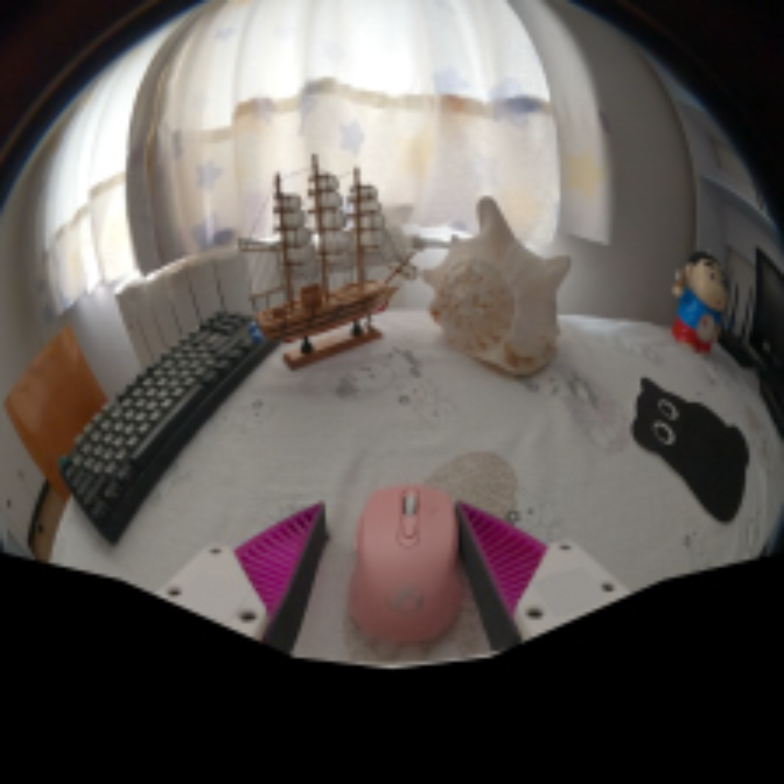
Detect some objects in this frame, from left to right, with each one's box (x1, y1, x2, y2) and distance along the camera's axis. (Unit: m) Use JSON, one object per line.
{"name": "white radiator", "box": [116, 248, 252, 368], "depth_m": 0.624}
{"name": "wooden model ship", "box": [238, 158, 416, 368], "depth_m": 0.323}
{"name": "large white seashell", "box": [424, 196, 570, 374], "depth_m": 0.325}

